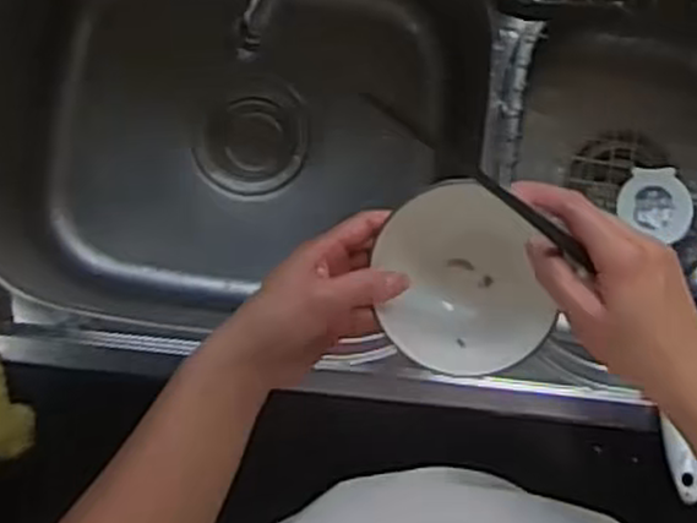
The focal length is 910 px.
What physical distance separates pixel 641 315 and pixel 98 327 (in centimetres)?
64.8

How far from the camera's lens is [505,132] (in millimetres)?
716

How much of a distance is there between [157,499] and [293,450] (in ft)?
0.829

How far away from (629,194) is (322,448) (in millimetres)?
345

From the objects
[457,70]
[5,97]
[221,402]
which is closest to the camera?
[221,402]

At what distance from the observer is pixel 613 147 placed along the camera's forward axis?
83.2cm

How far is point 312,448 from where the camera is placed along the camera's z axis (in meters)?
0.767

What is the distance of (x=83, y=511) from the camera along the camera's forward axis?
0.515 meters

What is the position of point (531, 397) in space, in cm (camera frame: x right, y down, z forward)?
(14.5, 10.5, 72.1)

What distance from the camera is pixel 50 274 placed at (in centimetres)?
82.0

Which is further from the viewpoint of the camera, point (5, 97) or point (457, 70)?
point (457, 70)

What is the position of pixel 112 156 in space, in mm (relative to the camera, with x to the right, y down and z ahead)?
(-223, -103, 888)

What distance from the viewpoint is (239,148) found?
1044 mm

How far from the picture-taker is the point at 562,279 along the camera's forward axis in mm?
504

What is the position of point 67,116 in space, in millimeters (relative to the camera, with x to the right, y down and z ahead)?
(-261, -138, 874)

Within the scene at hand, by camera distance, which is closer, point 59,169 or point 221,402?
point 221,402

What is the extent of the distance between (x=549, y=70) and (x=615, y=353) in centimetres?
46.4

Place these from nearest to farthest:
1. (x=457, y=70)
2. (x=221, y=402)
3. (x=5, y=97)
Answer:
(x=221, y=402), (x=5, y=97), (x=457, y=70)

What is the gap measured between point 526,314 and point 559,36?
1.308ft

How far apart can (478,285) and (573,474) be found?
0.309 meters

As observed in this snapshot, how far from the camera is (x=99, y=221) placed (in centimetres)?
88.8

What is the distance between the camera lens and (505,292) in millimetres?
580
